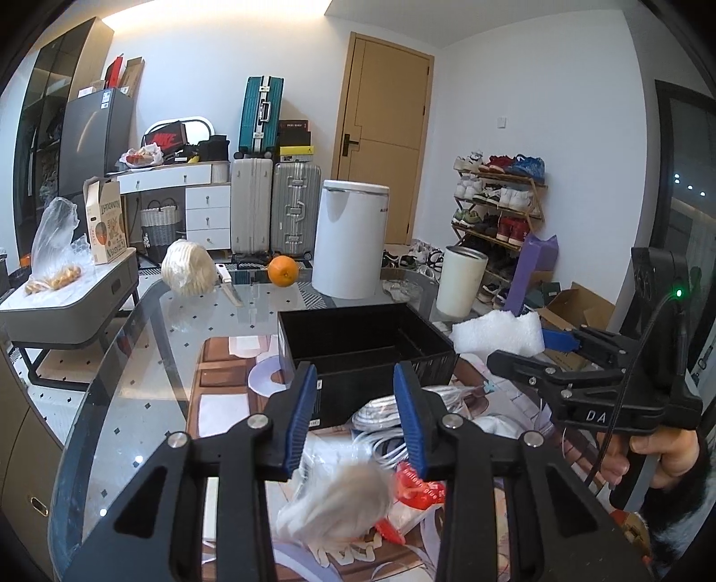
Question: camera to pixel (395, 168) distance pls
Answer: 8.1 ft.

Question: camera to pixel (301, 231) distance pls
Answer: 6.4 ft.

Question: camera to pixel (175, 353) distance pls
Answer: 1.0 ft.

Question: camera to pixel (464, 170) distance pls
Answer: 5.6 ft.

